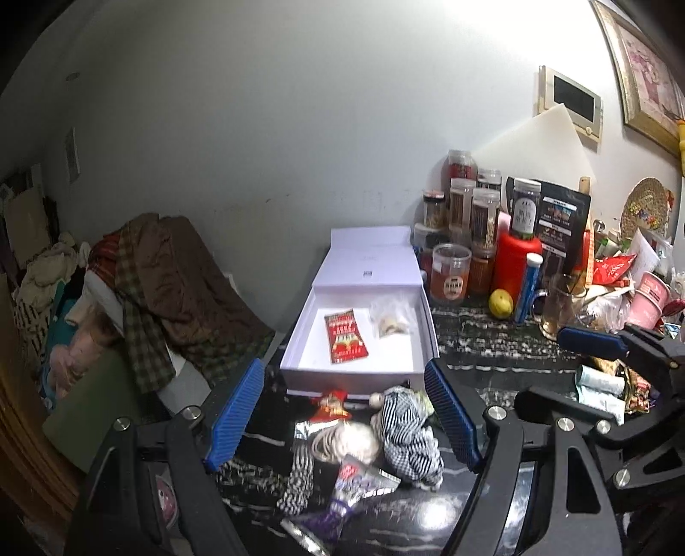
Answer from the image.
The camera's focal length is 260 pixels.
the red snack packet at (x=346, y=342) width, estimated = 5.6 cm
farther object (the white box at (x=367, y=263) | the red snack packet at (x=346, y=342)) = the white box
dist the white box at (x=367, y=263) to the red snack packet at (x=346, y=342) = 22.1 cm
